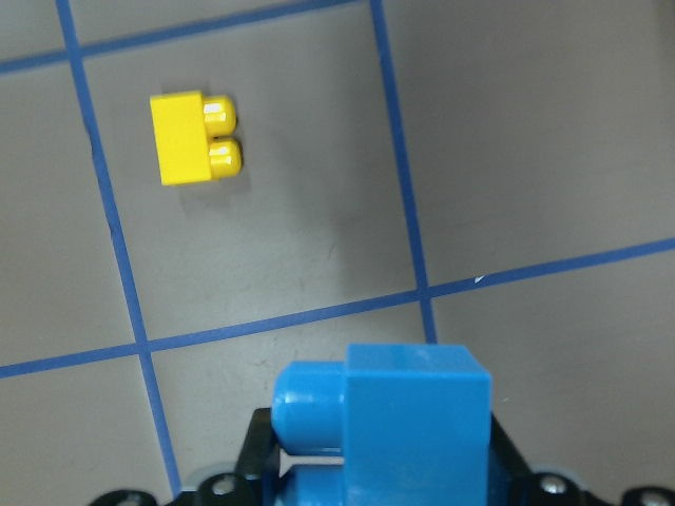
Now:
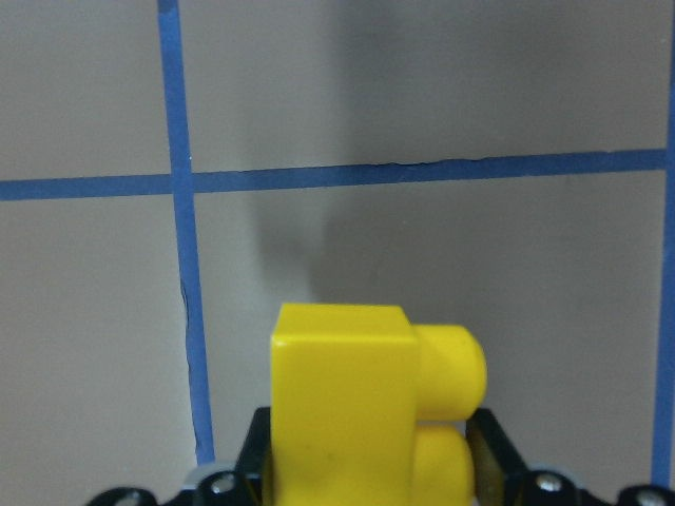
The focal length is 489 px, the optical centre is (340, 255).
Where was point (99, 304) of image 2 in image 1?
[35, 153]
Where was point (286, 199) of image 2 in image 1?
[140, 70]
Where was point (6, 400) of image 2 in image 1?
out of view
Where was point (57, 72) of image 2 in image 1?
out of view
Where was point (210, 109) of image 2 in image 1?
[85, 20]
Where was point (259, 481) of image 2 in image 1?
on the gripper
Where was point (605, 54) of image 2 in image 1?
out of view
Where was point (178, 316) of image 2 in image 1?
[86, 154]
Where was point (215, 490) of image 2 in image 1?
on the gripper
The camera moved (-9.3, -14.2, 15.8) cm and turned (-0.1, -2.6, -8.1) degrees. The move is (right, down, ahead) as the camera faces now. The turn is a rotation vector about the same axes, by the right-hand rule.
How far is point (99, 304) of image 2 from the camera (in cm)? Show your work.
Same point in image 1: (35, 153)
Lens distortion: small
With the camera's turn undone = (35, 153) rotated by (0.1, 2.6, 8.1) degrees = (82, 115)
Parallax in y = 115 - 304 = -189 px
Pixels from centre = 115 - 255 = -140 px
Depth = (focal length * move down - pixels from centre * move ahead) / parallax = (489 * (-14.2) - (-140) * 15.8) / (-189) = (-6943.8 - (-2212)) / (-189) = -4731.8 / (-189) = 25.0 cm
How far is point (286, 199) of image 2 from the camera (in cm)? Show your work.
Same point in image 1: (140, 70)
Lens distortion: small
With the camera's turn undone = (140, 70) rotated by (0.1, 2.6, 8.1) degrees = (193, 48)
Parallax in y = 48 - 199 = -151 px
Pixels from centre = 48 - 255 = -207 px
Depth = (focal length * move down - pixels from centre * move ahead) / parallax = (489 * (-14.2) - (-207) * 15.8) / (-151) = (-6943.8 - (-3270.6)) / (-151) = -3673.2 / (-151) = 24.3 cm
